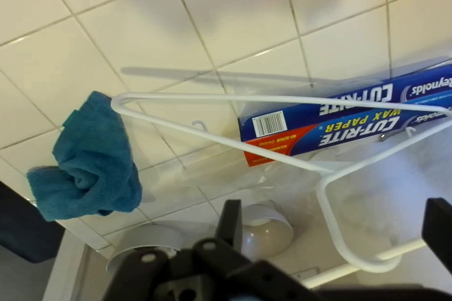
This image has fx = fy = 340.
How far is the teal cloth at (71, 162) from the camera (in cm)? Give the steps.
True span ≈ 15.5 cm
Edge pixels: (26, 176), (130, 146)
Span in pixels = √((130 - 26)² + (176 - 146)²) = 108 px
Depth = focal length · true span / span in pixels = 340 · 15.5 / 108 = 48.8 cm
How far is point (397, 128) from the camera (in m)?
0.48
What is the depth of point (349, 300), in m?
0.09
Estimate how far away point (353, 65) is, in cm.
45.6
